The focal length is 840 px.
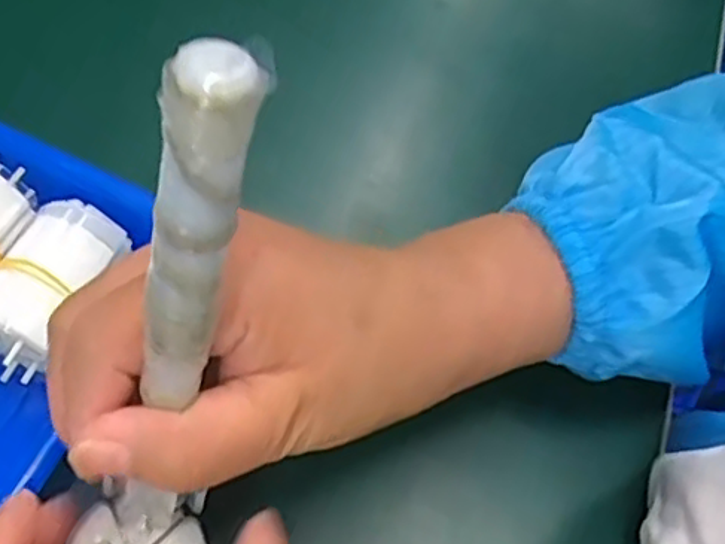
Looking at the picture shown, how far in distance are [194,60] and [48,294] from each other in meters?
0.163

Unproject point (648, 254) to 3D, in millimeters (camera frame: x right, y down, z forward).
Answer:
(92, -6, 276)

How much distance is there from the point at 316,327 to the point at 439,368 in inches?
1.82

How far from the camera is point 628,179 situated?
0.292 meters

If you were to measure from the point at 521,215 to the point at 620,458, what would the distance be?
10.4 centimetres

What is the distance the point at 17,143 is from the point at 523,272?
0.205 metres

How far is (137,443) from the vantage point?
8.18 inches

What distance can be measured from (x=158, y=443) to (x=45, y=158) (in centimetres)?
16.8

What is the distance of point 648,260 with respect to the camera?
277mm

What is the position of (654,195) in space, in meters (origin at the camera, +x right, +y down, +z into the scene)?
(0.098, -0.026, 0.287)

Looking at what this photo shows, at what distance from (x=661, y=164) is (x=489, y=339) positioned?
0.301 ft

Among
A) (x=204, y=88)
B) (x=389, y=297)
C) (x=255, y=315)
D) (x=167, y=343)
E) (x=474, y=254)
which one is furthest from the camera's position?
(x=474, y=254)

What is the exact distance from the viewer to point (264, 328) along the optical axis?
21.5cm

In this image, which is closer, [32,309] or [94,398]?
[94,398]

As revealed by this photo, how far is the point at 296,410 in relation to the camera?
0.222 metres

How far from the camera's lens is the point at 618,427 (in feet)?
1.067

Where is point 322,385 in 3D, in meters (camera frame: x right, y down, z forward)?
(-0.011, 0.030, 0.223)

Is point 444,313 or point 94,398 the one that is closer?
point 94,398

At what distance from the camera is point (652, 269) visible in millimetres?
278

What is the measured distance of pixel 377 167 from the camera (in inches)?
25.64

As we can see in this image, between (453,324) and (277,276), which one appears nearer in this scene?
(277,276)

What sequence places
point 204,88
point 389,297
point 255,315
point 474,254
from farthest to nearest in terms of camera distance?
point 474,254 → point 389,297 → point 255,315 → point 204,88

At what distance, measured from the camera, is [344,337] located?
22.5cm
